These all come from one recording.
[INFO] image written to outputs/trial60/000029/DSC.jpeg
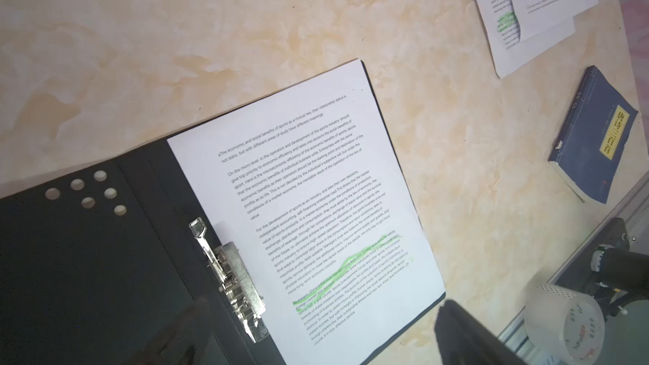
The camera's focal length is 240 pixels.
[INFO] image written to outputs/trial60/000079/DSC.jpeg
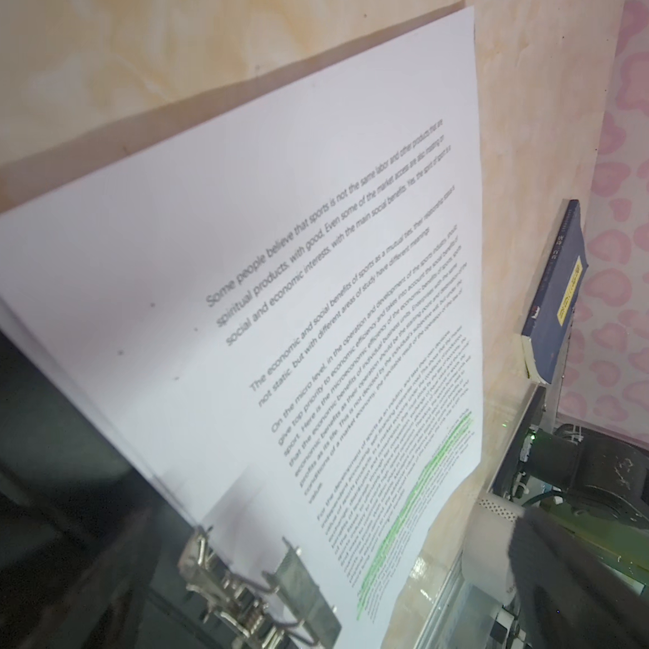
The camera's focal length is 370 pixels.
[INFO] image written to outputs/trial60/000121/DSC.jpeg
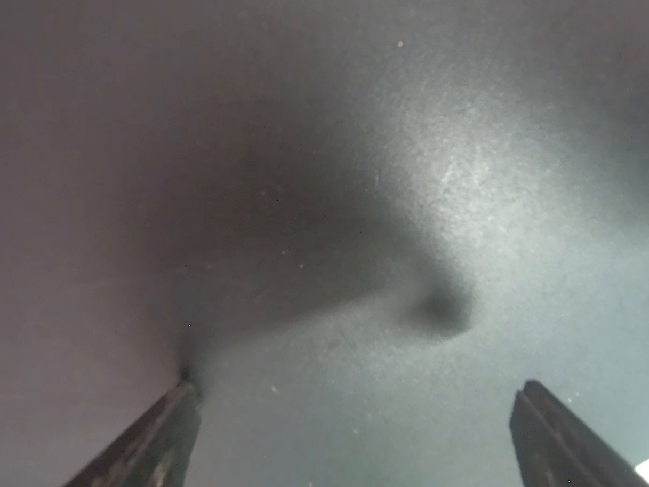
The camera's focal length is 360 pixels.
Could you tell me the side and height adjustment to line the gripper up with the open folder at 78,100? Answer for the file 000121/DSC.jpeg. left: 48 mm and up: 74 mm
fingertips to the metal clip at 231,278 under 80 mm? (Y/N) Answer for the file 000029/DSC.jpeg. N
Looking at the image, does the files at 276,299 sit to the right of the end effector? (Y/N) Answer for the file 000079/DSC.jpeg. N
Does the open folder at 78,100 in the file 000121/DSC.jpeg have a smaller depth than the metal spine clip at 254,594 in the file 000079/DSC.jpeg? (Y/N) Y
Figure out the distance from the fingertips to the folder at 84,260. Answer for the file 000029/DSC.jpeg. 214 mm
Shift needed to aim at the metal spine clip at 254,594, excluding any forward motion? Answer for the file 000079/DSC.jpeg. left: 30 mm and down: 65 mm
